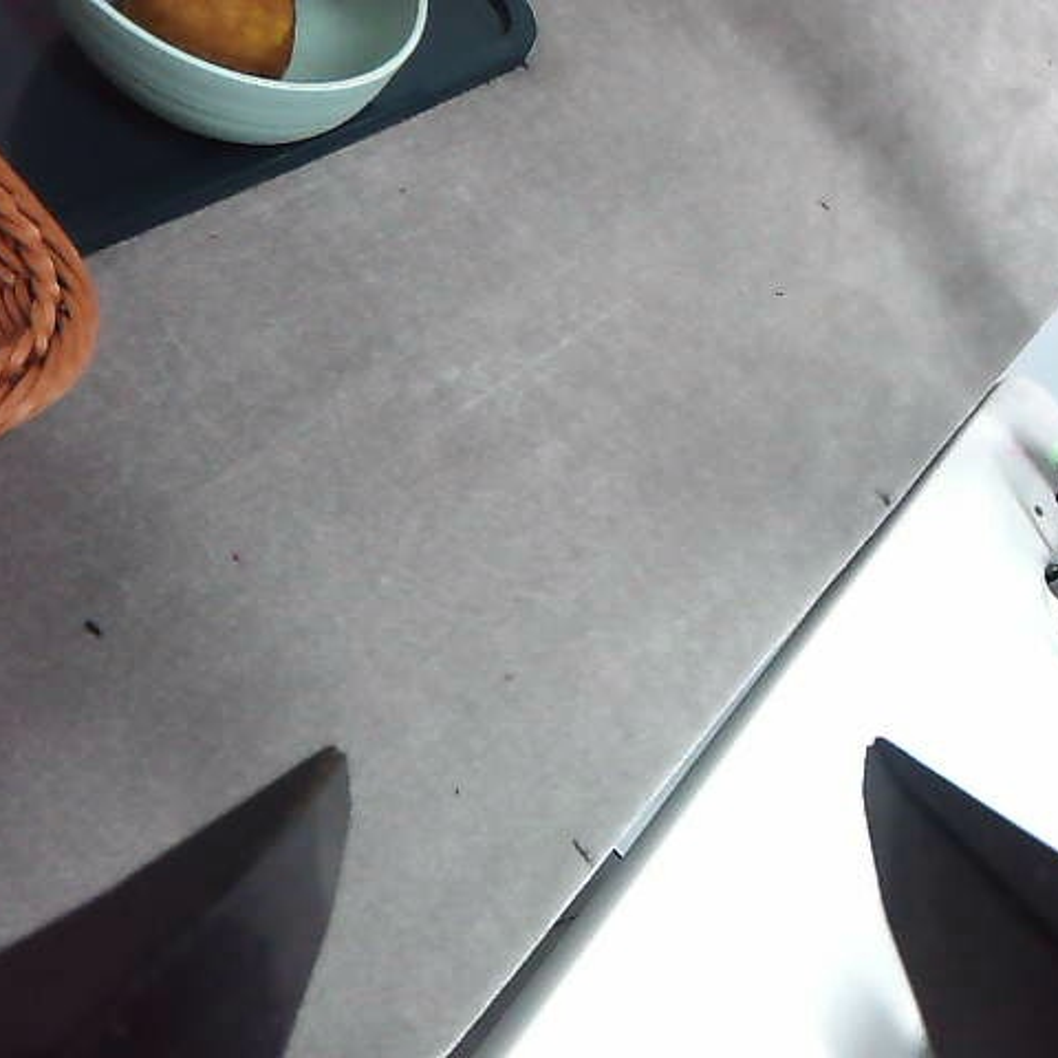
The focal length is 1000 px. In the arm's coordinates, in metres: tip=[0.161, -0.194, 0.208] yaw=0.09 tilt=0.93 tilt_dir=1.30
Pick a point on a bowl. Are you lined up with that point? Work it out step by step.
Bowl: at (351, 42)
Going straight down, the gripper lands at: (317, 938)
Offset right in the image ≈ -0.036 m, ignoring height (the point only appears right of the landing spot because of the viewpoint)
Offset up in the image ≈ 0.293 m
Image right, in the arm's axes = (cos(yaw), sin(yaw)) = (cos(0.09), sin(0.09)) = (0.996, 0.090)
Image up, in the arm's axes = (-sin(yaw), cos(yaw)) = (-0.090, 0.996)
Move = offset right * image right + offset up * image up = -0.036 * (0.996, 0.090) + 0.293 * (-0.090, 0.996) = (-0.062, 0.289) m
New position = tip + move = (0.161, -0.194) + (-0.062, 0.289) = (0.099, 0.095) m
Length of the move = sqrt((-0.062)^2 + 0.289^2) = 0.296 m
Lined up (within 0.02 m)? 0.296 >= 0.02, so no
